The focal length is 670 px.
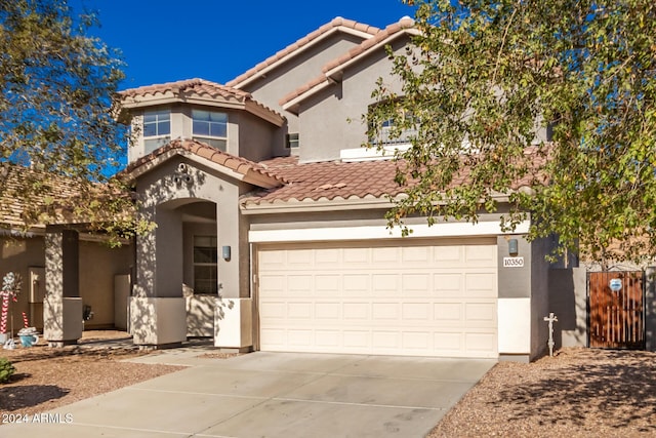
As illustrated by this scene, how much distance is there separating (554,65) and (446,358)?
7301mm

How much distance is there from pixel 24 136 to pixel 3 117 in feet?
2.07

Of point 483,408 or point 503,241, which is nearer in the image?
point 483,408

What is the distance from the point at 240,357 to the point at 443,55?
813 centimetres

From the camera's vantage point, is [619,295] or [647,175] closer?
[647,175]

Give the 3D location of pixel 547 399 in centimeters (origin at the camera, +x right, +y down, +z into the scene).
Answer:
(294, 241, 896)

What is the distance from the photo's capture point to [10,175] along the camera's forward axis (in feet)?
42.5

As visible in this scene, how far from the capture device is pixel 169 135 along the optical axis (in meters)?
17.4

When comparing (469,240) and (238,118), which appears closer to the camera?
(469,240)

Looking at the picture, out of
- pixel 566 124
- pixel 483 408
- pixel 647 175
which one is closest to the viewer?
pixel 647 175

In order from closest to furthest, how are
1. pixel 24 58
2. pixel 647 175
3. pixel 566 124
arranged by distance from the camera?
pixel 647 175, pixel 566 124, pixel 24 58

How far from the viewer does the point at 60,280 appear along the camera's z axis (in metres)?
15.9

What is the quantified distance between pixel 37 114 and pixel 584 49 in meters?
9.48

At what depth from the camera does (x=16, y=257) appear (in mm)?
19031

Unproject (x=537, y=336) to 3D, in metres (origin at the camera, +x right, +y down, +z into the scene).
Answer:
(4.01, 2.26, 12.84)

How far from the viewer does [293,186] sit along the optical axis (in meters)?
14.8

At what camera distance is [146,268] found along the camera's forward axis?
14664 mm

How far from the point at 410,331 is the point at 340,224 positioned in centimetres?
256

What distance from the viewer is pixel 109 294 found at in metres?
21.3

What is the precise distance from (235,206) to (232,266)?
49.0 inches

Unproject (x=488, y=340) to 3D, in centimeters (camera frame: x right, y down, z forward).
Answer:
(303, 229, 1268)

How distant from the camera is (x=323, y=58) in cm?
2062

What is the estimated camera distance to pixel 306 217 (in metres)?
13.9
